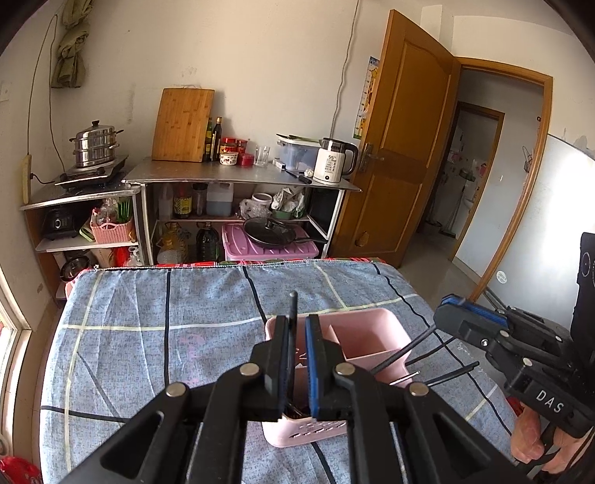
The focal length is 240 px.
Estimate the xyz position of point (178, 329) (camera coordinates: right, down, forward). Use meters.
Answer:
(-0.185, 0.133, 0.322)

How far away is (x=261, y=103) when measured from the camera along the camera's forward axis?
127.9 centimetres

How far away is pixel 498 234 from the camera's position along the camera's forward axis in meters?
1.971

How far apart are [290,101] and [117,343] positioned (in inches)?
59.45

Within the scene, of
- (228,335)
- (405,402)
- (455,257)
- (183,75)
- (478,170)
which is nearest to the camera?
(405,402)

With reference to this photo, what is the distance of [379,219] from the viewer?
1.632 metres

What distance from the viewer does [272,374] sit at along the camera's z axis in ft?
0.243

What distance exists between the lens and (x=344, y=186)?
1.246 metres

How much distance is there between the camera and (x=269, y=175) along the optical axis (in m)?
1.204

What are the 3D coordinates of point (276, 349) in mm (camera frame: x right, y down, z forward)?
(-8, 43, 90)

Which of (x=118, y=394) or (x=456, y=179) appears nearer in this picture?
(x=118, y=394)

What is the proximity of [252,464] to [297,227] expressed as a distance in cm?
146.3

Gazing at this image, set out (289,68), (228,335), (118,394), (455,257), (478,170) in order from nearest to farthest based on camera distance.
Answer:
(118,394), (228,335), (289,68), (455,257), (478,170)

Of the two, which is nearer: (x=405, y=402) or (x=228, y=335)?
(x=405, y=402)

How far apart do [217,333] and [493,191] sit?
9.702 feet

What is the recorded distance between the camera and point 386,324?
0.254 meters

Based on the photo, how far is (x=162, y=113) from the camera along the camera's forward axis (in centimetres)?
105.2

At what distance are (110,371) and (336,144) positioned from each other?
4.026 feet

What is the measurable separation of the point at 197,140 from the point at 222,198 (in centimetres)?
38.1

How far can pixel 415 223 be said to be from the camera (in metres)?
1.826

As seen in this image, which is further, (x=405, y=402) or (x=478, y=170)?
(x=478, y=170)

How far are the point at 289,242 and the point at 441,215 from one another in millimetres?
3115

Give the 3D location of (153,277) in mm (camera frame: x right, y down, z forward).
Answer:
(-281, 64, 403)
